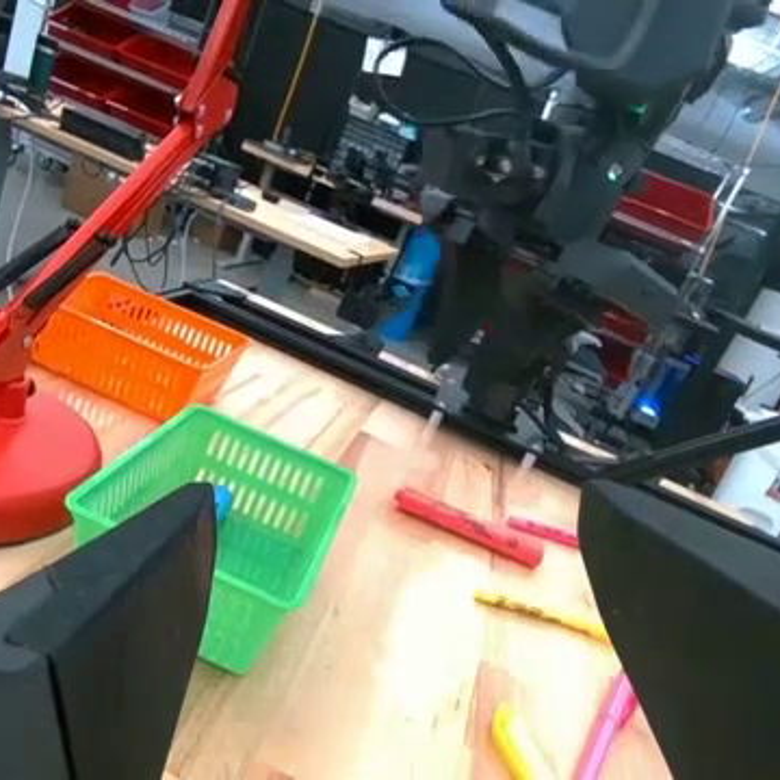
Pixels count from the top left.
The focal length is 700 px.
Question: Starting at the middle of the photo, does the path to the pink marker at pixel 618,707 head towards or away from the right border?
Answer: towards

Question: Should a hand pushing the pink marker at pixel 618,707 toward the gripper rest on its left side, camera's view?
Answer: no

